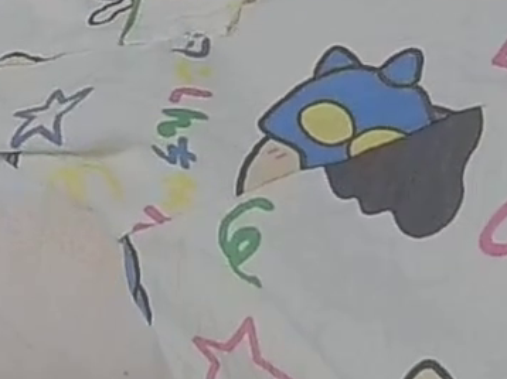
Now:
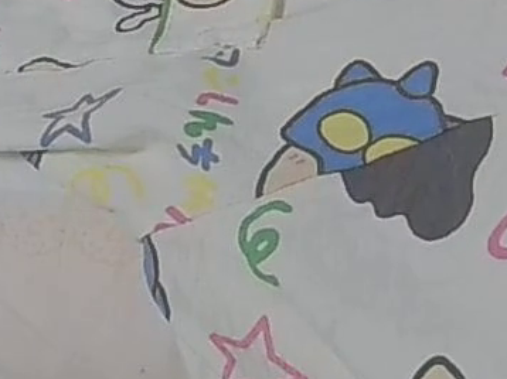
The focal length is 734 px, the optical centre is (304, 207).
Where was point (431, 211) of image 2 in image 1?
[419, 206]
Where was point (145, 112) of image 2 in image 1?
[118, 113]
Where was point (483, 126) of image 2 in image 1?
[473, 117]
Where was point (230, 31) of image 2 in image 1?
[201, 19]
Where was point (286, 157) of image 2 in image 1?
[266, 151]
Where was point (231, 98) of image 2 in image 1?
[206, 91]
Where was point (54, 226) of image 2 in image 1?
[34, 225]
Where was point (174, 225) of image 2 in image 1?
[153, 225]
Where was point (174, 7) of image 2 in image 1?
out of view
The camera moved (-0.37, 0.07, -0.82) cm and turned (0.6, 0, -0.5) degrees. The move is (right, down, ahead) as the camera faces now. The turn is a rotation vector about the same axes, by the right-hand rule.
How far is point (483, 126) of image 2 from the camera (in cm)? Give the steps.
In image 1: (473, 117)
Lens distortion: small
With the camera's turn undone = (473, 117) rotated by (-0.6, 0, 0.5) degrees = (474, 126)
Shift in x = 474 - 483 = -9 px, too small to triangulate
Depth by eye ≈ 17.3 cm
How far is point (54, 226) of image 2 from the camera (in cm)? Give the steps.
In image 1: (34, 225)
Lens distortion: too large to triangulate
Depth by eye ≈ 22.0 cm
